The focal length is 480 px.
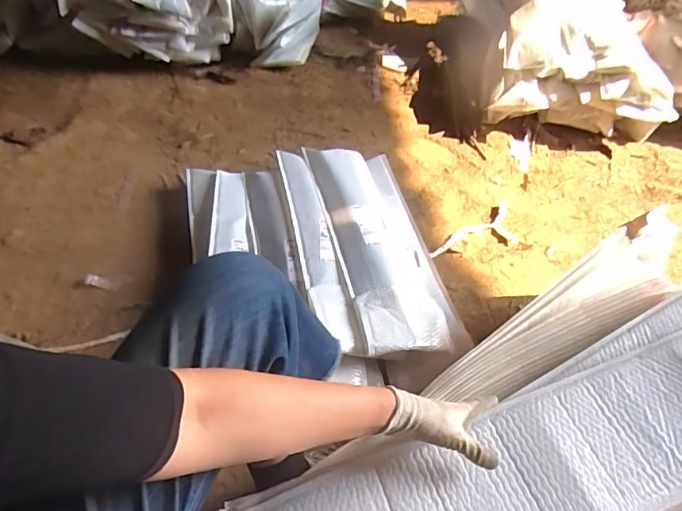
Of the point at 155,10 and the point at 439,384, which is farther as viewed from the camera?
the point at 155,10

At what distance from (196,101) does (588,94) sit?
1135mm

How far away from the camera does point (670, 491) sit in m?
0.534

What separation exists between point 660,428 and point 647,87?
0.951 meters

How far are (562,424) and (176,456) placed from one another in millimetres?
460

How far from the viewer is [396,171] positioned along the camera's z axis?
4.287 ft

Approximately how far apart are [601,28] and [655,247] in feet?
1.973

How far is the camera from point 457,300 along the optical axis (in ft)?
3.444

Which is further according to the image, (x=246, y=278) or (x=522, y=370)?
(x=522, y=370)

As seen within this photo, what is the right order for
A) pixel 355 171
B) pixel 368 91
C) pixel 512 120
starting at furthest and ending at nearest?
pixel 368 91 → pixel 512 120 → pixel 355 171

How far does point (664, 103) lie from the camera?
46.48 inches

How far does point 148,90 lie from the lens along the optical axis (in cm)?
158.1

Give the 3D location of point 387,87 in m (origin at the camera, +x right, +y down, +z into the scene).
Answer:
(0.148, -0.533, 1.526)

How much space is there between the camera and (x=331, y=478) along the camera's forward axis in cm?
58.6

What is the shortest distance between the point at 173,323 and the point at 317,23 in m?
1.460

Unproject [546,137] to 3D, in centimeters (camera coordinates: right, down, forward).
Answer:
(58.9, -33.7, 134.2)

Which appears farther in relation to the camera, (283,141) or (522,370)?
(283,141)

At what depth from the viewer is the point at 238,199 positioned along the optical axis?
1.161 m

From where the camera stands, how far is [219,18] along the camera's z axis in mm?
1503

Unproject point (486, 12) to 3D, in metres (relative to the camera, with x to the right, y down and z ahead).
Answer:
(0.453, -0.758, 1.475)

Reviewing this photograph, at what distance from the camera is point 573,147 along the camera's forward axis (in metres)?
1.325

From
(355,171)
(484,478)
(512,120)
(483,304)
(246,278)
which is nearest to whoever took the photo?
(246,278)

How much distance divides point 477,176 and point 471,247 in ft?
0.827
